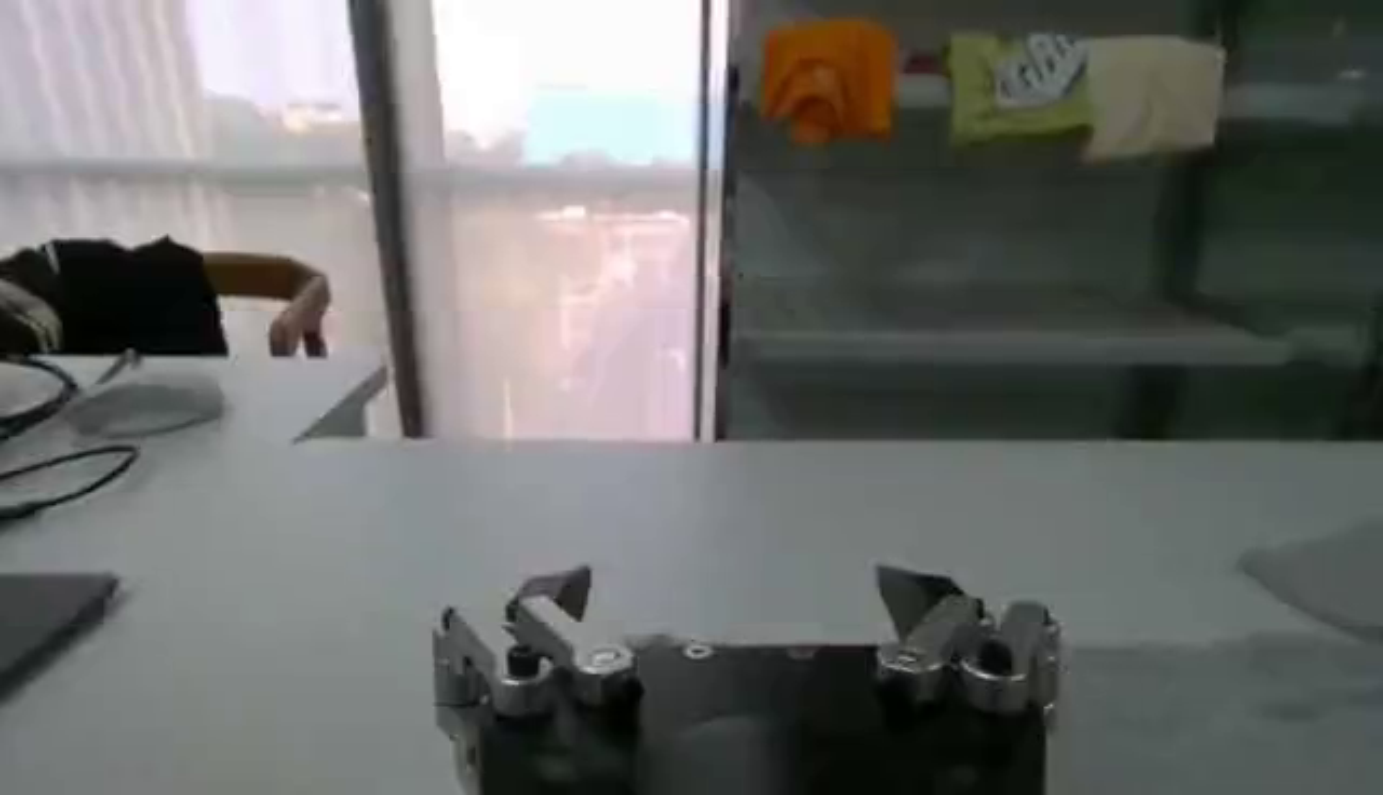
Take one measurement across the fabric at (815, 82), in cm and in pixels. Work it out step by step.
Physical size ~ 17.4 cm
Opposite edges: (763, 82), (893, 82)
Size in the image = 893 - 763 = 130 px
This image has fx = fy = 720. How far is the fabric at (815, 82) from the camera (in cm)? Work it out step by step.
Depth = focal length * physical size / size in the image = 720 * 17.4 / 130 = 96.4 cm
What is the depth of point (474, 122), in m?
1.524
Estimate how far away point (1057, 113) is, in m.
0.965
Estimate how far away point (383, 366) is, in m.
0.704
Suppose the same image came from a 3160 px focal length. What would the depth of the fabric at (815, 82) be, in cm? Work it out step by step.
Depth = focal length * physical size / size in the image = 3160 * 17.4 / 130 = 423.0 cm
